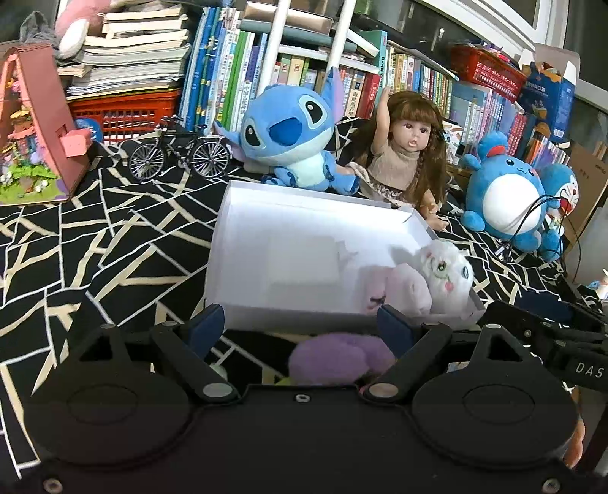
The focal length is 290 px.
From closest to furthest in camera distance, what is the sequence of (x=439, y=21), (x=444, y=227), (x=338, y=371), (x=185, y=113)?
1. (x=338, y=371)
2. (x=185, y=113)
3. (x=444, y=227)
4. (x=439, y=21)

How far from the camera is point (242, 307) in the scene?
0.702 ft

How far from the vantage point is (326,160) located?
0.445 metres

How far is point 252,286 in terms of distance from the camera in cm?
27.5

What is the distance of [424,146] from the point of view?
45.1 centimetres

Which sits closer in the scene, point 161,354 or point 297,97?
point 161,354

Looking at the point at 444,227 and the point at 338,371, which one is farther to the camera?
the point at 444,227

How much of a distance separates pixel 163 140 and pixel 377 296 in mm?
392

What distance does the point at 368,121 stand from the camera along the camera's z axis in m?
0.494

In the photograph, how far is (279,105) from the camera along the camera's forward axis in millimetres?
371

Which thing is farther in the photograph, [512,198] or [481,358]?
[512,198]

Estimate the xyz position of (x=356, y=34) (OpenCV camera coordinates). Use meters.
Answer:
(0.104, -0.392, 0.429)

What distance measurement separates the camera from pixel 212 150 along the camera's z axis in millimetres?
448

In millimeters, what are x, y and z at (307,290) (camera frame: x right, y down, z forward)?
(5, 41, 229)

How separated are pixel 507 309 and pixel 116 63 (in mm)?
579

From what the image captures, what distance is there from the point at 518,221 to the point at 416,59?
1.371ft

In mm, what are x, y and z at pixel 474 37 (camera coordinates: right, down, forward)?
(523, -617, 573)

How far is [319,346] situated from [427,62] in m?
0.646

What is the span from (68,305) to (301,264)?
226mm

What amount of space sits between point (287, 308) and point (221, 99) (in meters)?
0.398

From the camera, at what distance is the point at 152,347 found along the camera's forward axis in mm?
79

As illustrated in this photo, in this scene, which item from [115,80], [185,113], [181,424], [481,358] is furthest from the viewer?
[185,113]

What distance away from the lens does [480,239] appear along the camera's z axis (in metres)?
0.498
